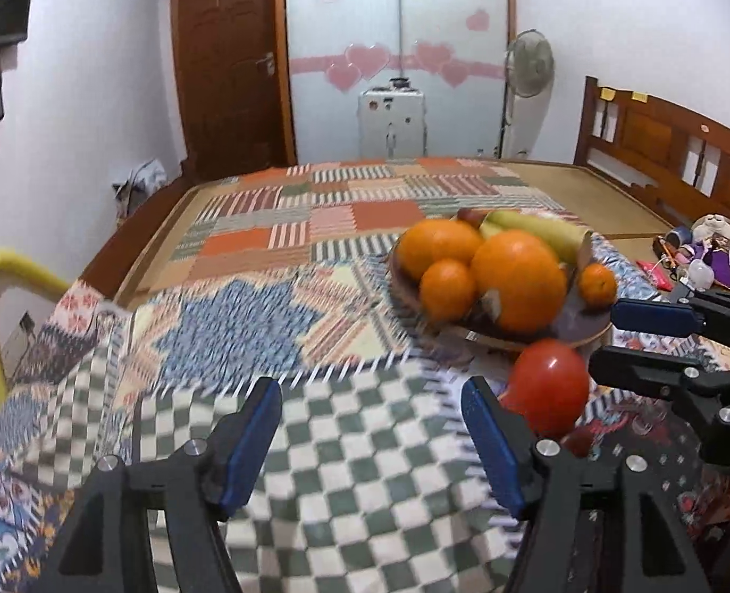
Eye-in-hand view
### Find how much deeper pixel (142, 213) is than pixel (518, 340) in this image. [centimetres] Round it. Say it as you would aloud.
Fifty-six centimetres.

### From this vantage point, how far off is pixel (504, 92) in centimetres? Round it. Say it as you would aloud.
One hundred eighty-one centimetres.

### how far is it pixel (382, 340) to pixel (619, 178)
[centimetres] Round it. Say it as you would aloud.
One hundred sixty-four centimetres.

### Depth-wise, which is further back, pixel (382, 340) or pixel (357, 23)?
Pixel (357, 23).

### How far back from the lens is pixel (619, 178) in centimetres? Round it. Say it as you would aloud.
One hundred fifteen centimetres.

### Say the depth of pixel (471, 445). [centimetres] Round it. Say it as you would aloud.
Sixteen centimetres.

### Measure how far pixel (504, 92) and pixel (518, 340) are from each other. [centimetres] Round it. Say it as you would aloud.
Two hundred thirty-four centimetres.

